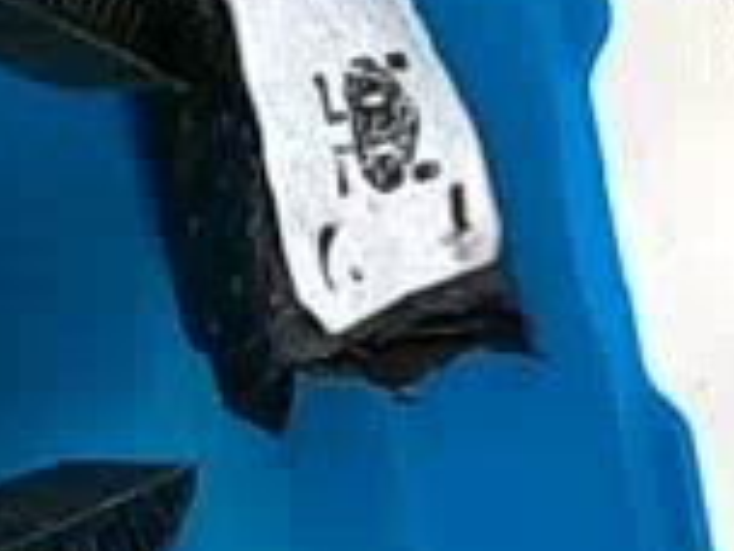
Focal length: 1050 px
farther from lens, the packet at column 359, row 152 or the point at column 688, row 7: point at column 688, row 7
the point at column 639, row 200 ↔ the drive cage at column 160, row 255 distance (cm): not in view
